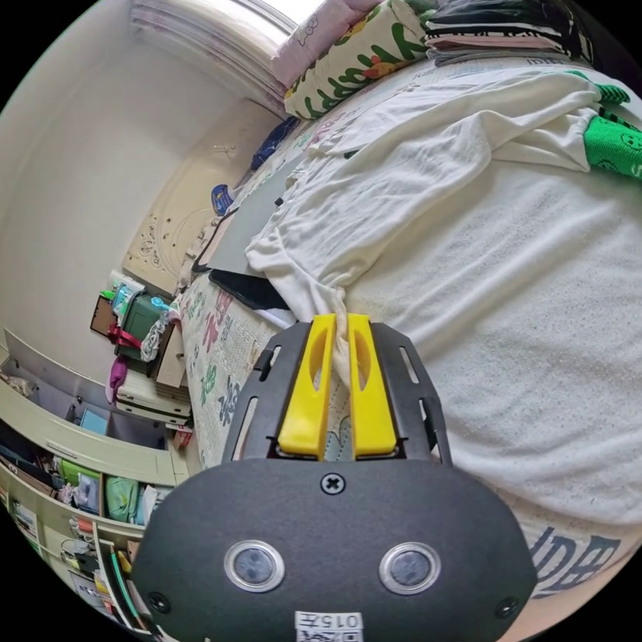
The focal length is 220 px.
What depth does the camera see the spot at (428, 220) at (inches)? 7.1 in.
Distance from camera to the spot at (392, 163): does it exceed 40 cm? Nope.
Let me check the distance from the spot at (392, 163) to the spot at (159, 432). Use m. 3.151 m.
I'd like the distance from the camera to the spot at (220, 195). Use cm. 184.0 cm.
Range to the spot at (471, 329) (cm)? 12.8 cm.
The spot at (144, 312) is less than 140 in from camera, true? Yep.
